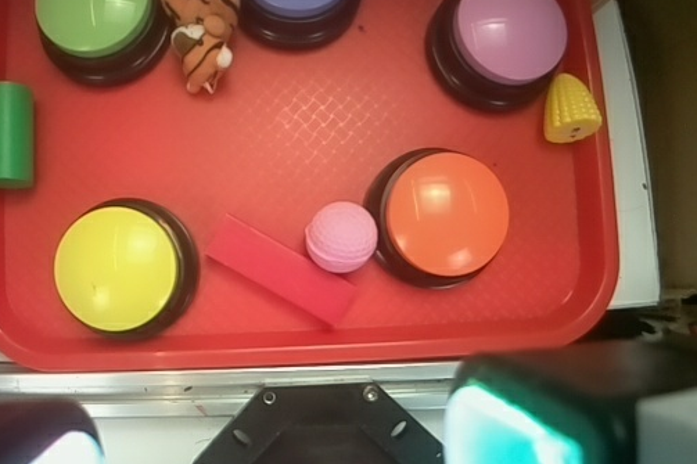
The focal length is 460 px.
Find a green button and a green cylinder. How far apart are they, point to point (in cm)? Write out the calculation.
Green button: pixel (93, 3), depth ≈ 25.7 cm
Green cylinder: pixel (9, 136), depth ≈ 26.2 cm
Difference in the image plane ≈ 9.2 cm
Depth difference = 26.2 − 25.7 = 0.5 cm
Total distance = √(difference in the image plane² + depth difference²) = √(9.2² + 0.5²) = 9.2 cm
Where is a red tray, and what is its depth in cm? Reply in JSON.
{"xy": [276, 338], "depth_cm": 28.0}
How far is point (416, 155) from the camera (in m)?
0.27
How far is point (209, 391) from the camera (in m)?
0.28
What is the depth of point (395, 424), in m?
0.26
